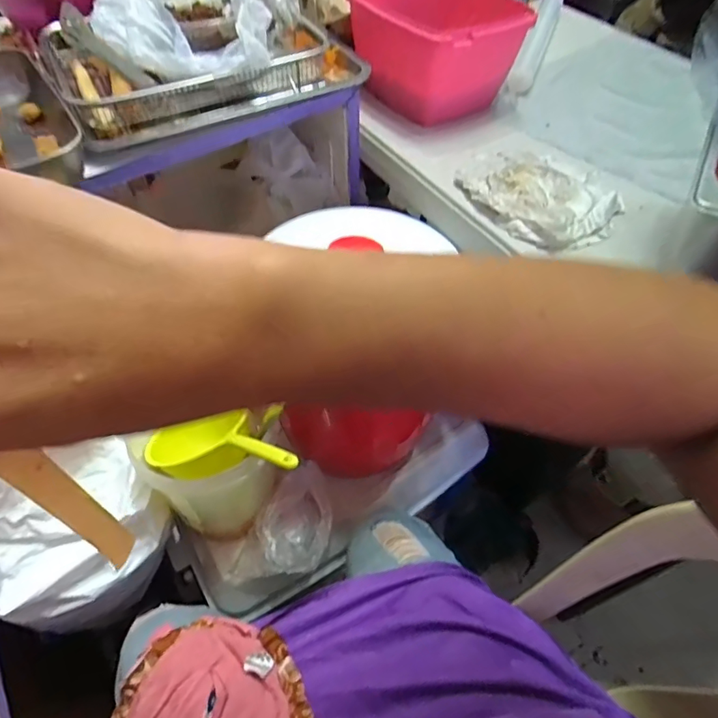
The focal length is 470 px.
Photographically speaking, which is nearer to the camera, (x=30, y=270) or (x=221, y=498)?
(x=30, y=270)

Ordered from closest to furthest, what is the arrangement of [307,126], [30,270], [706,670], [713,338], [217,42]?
[30,270] < [713,338] < [217,42] < [307,126] < [706,670]

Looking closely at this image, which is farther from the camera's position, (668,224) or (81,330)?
(668,224)

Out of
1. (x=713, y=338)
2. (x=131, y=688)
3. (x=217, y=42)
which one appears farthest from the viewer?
(x=217, y=42)

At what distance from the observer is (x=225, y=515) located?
602 millimetres

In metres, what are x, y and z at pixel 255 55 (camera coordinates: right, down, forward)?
(-0.110, -0.322, 0.503)

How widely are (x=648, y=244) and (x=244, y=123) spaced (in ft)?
1.658

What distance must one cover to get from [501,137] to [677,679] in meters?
0.970

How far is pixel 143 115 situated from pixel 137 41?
70 millimetres

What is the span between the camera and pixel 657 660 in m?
0.864

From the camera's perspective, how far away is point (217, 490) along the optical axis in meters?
0.548

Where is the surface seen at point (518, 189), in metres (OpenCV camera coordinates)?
(0.193, -0.204, 0.571)

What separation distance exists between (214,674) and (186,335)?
0.436 m

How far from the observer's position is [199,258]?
0.125 meters

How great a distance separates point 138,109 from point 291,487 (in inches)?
19.40

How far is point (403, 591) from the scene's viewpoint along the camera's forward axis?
0.502 m

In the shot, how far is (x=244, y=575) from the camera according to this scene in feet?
1.998

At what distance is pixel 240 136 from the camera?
22.07 inches

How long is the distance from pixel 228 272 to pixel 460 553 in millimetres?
1175

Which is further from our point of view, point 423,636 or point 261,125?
point 261,125

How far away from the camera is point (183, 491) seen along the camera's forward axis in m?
0.523

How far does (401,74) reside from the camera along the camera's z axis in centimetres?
61.3

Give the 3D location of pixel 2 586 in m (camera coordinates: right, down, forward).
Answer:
(-0.358, 0.229, 0.476)
